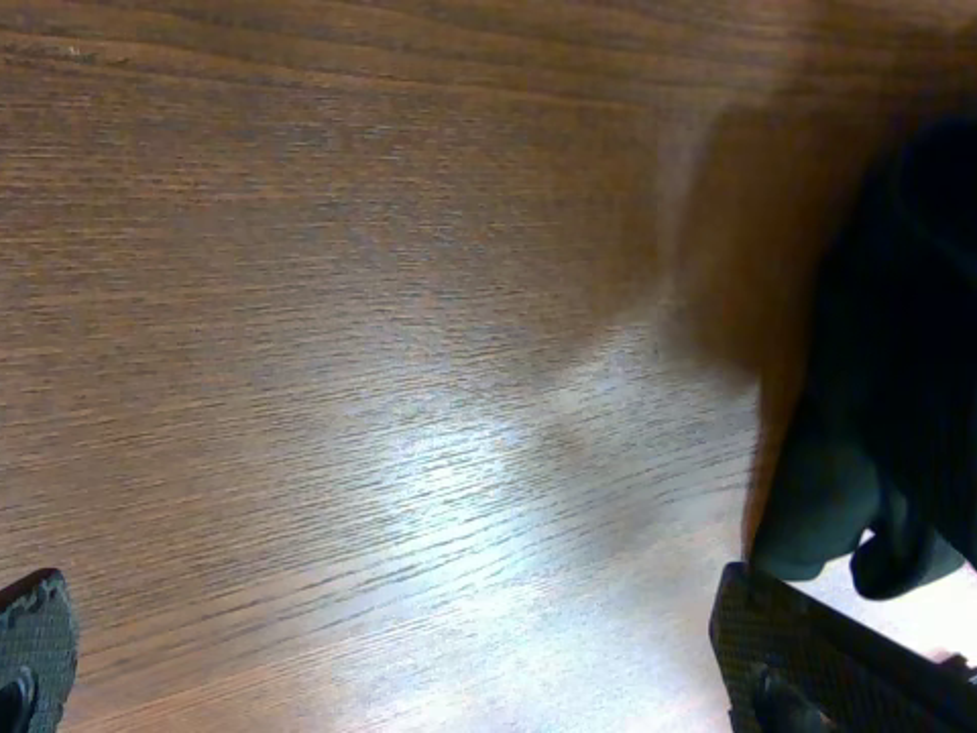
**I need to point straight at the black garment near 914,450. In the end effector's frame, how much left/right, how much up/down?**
19.5 cm to the right and 6.4 cm down

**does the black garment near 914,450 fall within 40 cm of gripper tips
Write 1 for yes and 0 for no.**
1

